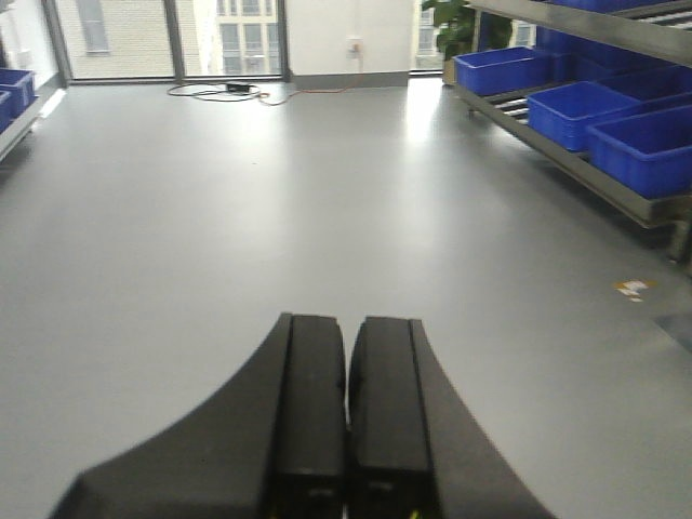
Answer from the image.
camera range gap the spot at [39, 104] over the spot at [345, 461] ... 2.80 m
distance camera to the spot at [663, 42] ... 1.72 m
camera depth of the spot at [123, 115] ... 3.42 m
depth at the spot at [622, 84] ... 2.52 m
